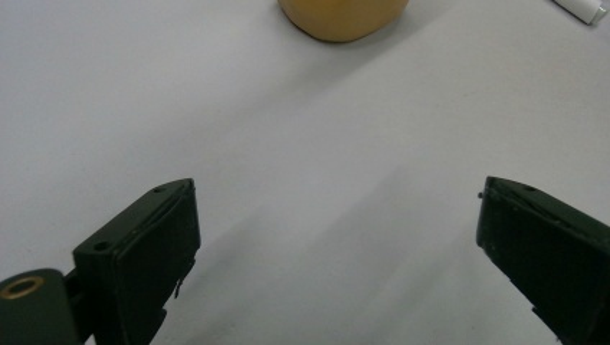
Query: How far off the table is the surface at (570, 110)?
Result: 0.0 inches
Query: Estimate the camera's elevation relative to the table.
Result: 4.7 inches
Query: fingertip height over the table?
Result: 0.7 inches
